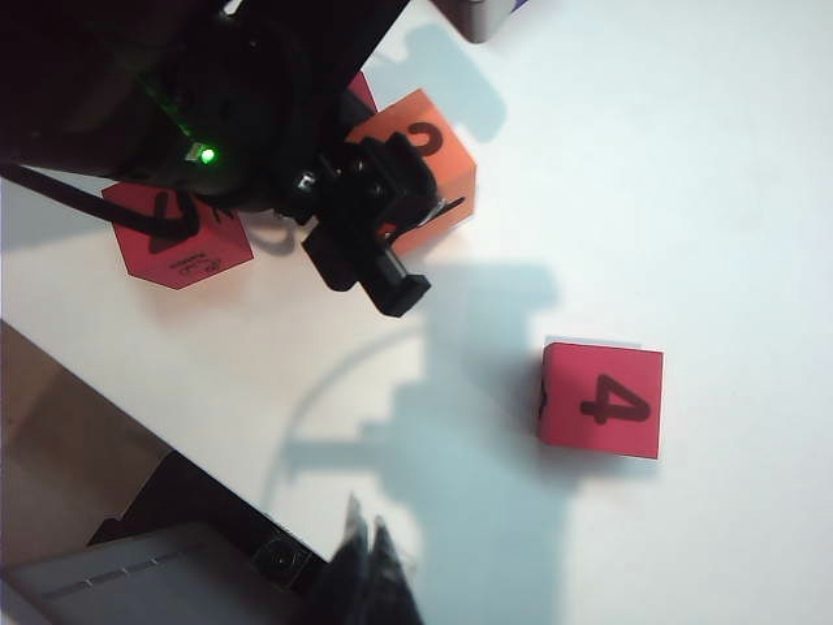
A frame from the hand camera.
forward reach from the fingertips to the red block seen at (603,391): 16 cm
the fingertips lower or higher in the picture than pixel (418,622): higher
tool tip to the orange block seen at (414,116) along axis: 23 cm
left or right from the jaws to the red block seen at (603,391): right
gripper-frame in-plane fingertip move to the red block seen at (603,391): right: 9 cm, then down: 10 cm
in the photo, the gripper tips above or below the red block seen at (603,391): below
